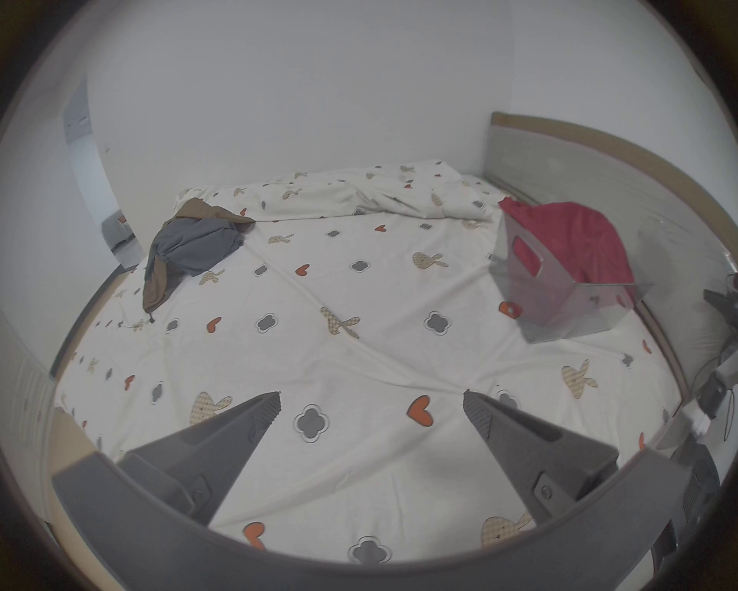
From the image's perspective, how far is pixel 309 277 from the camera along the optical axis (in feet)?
1.454

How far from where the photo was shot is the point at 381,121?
84.6 centimetres

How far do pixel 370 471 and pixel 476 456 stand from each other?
128 mm

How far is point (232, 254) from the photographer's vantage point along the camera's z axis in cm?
56.0

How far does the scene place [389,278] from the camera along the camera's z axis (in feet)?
1.382

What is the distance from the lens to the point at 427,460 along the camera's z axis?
18.9 cm

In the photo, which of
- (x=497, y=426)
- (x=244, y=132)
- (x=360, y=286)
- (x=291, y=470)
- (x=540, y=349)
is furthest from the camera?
(x=244, y=132)

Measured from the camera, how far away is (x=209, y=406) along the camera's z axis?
0.238m

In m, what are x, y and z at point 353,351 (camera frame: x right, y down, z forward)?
(-0.025, 0.083, 0.302)

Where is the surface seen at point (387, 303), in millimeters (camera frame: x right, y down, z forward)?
(34, 10, 373)

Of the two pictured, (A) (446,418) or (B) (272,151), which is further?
(B) (272,151)

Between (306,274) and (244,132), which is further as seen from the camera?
(244,132)

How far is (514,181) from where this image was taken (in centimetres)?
77.2

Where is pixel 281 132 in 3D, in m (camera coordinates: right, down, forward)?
(-0.486, -0.905, 0.849)

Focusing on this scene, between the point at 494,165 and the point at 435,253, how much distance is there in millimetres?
960

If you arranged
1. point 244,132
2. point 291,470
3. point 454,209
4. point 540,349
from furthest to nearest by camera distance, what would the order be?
point 244,132, point 454,209, point 540,349, point 291,470

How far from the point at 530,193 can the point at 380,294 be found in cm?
90.0

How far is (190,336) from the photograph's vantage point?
13.37 inches

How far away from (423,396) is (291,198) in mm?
792

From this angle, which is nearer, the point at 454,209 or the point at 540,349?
the point at 540,349

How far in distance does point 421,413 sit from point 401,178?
3.086ft

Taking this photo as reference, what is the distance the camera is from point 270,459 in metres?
0.193

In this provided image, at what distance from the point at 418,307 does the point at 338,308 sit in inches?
5.87
